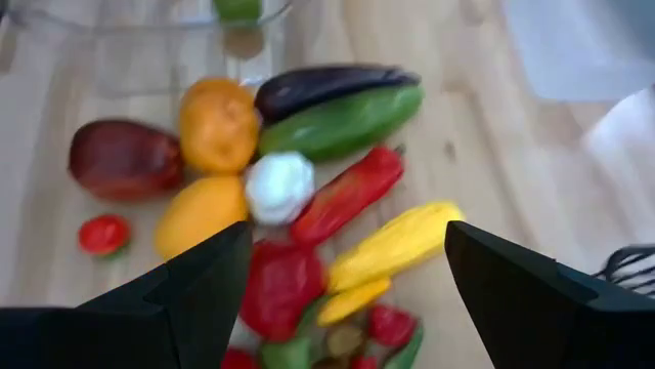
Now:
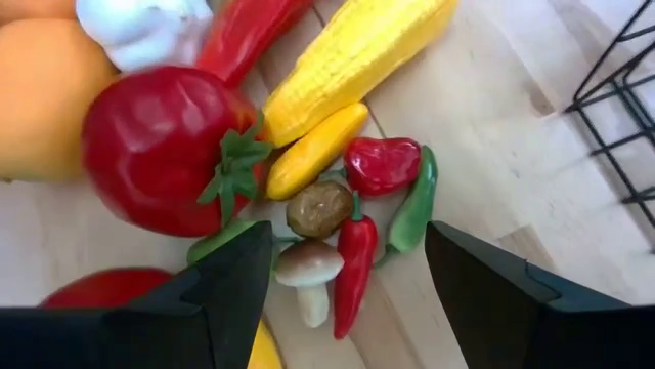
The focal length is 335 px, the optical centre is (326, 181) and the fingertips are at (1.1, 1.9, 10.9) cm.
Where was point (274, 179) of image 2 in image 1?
[323, 313]
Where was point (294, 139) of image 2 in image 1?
[342, 290]
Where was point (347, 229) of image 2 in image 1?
[358, 359]
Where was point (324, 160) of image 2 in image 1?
[357, 310]
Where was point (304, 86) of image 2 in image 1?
[360, 263]
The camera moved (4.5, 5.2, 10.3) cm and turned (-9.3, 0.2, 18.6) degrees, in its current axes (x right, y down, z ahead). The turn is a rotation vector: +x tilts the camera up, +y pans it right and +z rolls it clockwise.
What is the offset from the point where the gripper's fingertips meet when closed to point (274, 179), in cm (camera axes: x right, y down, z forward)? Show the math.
Same point in image 1: (323, 313)
Lens distortion: small
Without the rotation = (323, 313) rotated by (9.3, -0.2, -18.6) degrees = (354, 249)
Shift in x = 354 - 274 = 80 px
Pixels from centre = 354 - 326 = 28 px
Depth = (focal length × move right - pixels from centre × move ahead) / shift = (335 × 4.5 - 28 × 10.3) / 80 = (1507.5 - 288.4) / 80 = 1219.1 / 80 = 15.2 cm
Right of the camera = (x - centre x) × depth / focal length = (274 - 326) × 15.2 / 335 = -2.4 cm
Down from the camera = (y - centre y) × depth / focal length = (179 - 181) × 15.2 / 335 = -0.1 cm
Offset = (right, down, depth) - fingertips = (-2.4, -0.1, 15.2) - (1.1, 1.9, 10.9) = (-3.5, -2.0, 4.3) cm
Would the fingertips close on that exact spot? no
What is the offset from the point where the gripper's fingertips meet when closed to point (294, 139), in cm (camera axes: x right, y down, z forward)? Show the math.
Same point in image 1: (342, 290)
Lens distortion: small
Without the rotation = (342, 290) rotated by (9.3, -0.2, -18.6) degrees = (364, 223)
Shift in y = 223 - 139 = 84 px
Pixels from centre = 223 - 181 = 42 px
Depth = (focal length × move down - pixels from centre × move ahead) / shift = (335 × 5.2 - 42 × 10.3) / 84 = (1742 - 432.6) / 84 = 1309.4 / 84 = 15.6 cm
Right of the camera = (x - centre x) × depth / focal length = (294 - 326) × 15.6 / 335 = -1.5 cm
Down from the camera = (y - centre y) × depth / focal length = (139 - 181) × 15.6 / 335 = -2.0 cm
Offset = (right, down, depth) - fingertips = (-1.5, -2.0, 15.6) - (1.1, 1.9, 10.9) = (-2.6, -3.9, 4.7) cm
Would the fingertips close on that exact spot? no
